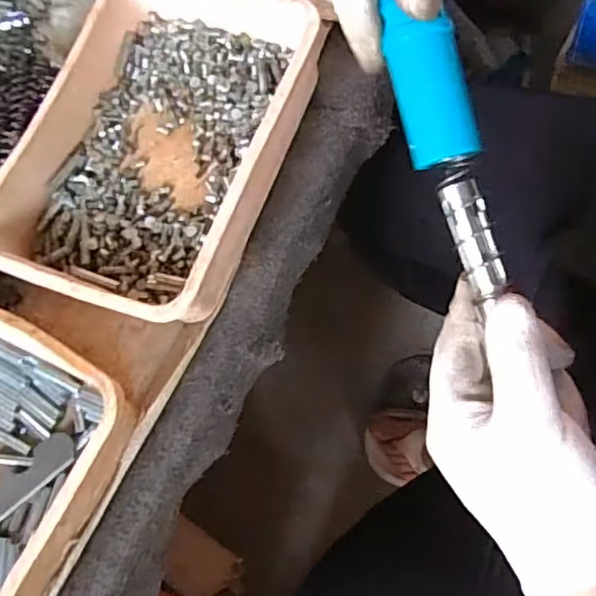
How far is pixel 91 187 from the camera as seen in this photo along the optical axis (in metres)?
0.377

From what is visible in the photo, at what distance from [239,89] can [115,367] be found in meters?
0.177

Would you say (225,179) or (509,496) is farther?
(225,179)

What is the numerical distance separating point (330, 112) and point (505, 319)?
0.614 feet

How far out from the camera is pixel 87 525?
0.314 m

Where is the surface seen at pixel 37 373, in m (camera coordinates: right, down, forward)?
(-0.139, 0.042, 0.347)

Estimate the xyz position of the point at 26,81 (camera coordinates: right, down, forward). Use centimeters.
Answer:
(-16.0, -13.0, 39.0)

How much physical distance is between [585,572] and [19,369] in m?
0.301

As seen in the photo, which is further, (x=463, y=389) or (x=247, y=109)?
(x=247, y=109)

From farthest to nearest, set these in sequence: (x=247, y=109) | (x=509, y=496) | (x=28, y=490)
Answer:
(x=247, y=109)
(x=28, y=490)
(x=509, y=496)

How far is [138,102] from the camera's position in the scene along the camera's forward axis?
396mm

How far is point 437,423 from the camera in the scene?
260 mm

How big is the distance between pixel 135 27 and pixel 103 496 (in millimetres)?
286

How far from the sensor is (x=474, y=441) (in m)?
0.246

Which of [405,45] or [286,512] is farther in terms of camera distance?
[286,512]

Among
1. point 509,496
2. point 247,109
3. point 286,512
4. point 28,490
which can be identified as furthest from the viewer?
point 286,512

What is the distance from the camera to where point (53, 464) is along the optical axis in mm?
329

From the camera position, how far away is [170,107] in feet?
1.272

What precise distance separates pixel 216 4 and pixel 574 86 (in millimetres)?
546

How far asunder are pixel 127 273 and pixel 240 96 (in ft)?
0.404

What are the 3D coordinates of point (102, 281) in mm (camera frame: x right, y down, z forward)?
(-105, -9, 350)

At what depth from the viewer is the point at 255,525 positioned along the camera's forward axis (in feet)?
2.855

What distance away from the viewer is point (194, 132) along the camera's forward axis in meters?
0.374
